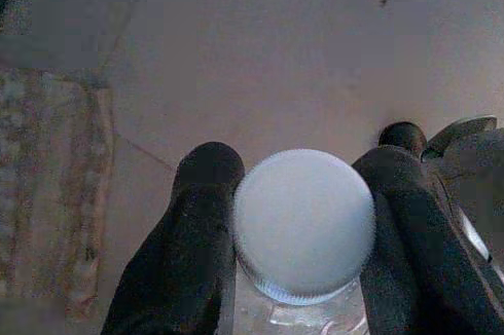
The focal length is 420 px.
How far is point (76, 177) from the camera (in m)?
0.645
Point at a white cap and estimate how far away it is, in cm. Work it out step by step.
Location: (304, 206)
Opposite edges: (304, 149), (304, 304)
Span in pixels = 304 - 149 = 155 px
True span ≈ 2.9 cm
Distance from the camera = focal length * true span / span in pixels = 420 * 2.9 / 155 = 7.9 cm
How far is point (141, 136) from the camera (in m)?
0.647
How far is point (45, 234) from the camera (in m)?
0.656
